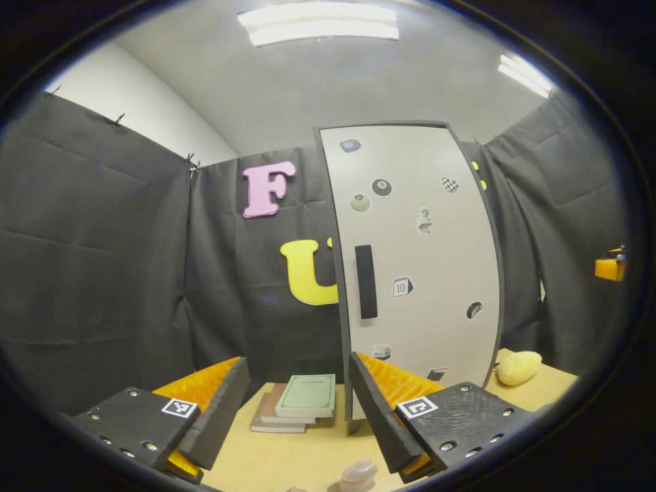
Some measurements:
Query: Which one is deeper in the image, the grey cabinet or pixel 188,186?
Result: pixel 188,186
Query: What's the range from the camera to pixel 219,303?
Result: 93.1 cm
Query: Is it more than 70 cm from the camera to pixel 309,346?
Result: yes
